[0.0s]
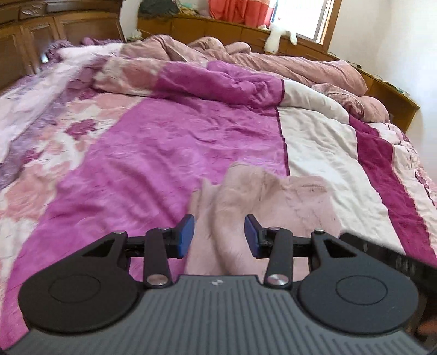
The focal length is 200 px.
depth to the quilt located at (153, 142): 40.3 cm
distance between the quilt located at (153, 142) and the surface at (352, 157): 56.8 cm
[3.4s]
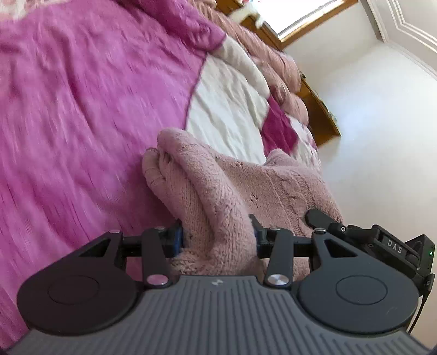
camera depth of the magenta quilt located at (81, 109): 20.5 cm
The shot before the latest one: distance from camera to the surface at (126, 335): 3.5 cm
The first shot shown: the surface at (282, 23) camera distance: 176.9 cm
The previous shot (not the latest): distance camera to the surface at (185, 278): 6.1 cm
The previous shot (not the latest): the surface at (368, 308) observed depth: 3.7 cm
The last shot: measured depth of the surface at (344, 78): 226.3 cm
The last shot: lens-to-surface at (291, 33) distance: 218.2 cm
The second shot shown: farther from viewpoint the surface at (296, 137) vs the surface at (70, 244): The surface at (296, 137)
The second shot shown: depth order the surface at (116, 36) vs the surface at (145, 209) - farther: The surface at (116, 36)
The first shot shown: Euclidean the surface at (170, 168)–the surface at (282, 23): 232.8 cm
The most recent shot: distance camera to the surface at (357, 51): 213.6 cm
